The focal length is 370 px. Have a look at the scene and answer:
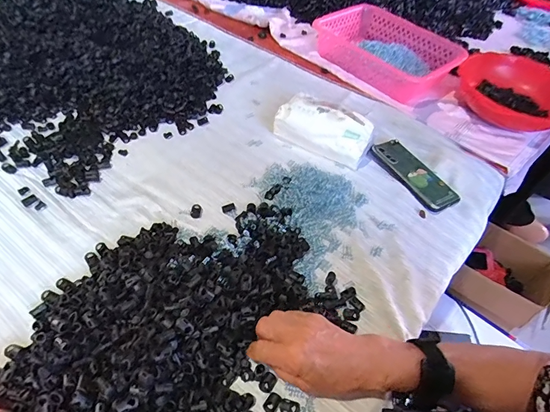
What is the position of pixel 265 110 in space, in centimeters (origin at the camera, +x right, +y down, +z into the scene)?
(-1.9, -18.4, 71.8)

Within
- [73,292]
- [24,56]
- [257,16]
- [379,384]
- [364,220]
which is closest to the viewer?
[379,384]

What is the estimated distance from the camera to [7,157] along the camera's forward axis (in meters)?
0.59

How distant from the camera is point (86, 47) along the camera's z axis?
0.70 metres

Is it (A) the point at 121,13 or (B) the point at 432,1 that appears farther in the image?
(B) the point at 432,1

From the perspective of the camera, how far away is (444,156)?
65.9cm

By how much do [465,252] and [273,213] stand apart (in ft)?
0.98

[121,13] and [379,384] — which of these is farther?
[121,13]

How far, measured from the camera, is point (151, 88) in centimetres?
67.7

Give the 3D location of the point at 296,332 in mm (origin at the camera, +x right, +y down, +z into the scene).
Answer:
(21, 125, 363)

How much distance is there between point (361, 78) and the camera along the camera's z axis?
2.728 feet

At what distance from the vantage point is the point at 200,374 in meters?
0.38

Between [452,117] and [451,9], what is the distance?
0.45 metres

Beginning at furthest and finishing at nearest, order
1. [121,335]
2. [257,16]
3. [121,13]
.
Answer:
[257,16] > [121,13] > [121,335]

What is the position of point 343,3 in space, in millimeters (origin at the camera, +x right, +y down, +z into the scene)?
(177, -525, 966)

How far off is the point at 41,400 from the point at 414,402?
1.200 ft

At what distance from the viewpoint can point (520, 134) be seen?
2.486 feet

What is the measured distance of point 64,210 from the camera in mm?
530

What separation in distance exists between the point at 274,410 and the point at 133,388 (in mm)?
145

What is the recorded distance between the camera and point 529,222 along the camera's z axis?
1.06 m

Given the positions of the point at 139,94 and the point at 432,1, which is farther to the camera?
the point at 432,1

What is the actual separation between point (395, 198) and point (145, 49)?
54.8 centimetres
